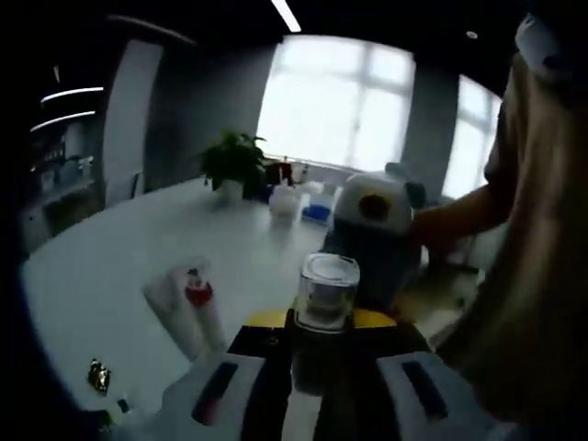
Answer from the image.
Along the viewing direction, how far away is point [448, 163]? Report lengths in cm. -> 178.7 centimeters
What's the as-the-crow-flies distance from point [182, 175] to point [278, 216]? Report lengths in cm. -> 256.8 centimeters
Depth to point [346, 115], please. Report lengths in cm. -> 192.4 centimeters
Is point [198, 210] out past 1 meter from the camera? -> Nope
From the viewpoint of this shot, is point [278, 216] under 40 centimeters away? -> Nope
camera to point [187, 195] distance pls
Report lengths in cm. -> 93.7 centimeters
